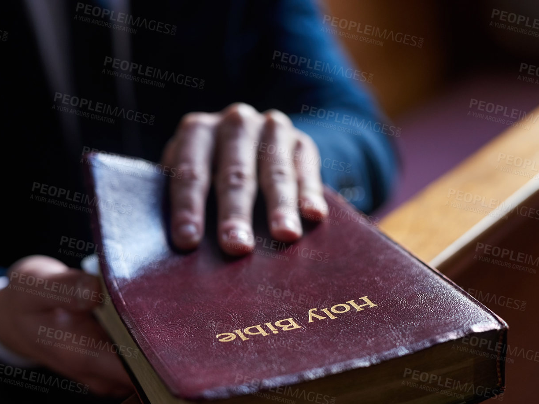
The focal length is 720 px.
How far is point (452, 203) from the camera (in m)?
0.42
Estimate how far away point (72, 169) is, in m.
0.61
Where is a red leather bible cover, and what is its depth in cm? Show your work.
Location: (245, 300)
Endpoints: (101, 261), (504, 340)
Size in the image = sqrt((504 - 101)^2 + (340 - 261)^2) = 411 px
Physical size ≈ 18.3 cm
Distance = focal length * physical size / size in the image = 720 * 18.3 / 411 = 32.1 cm
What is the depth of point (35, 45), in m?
0.57
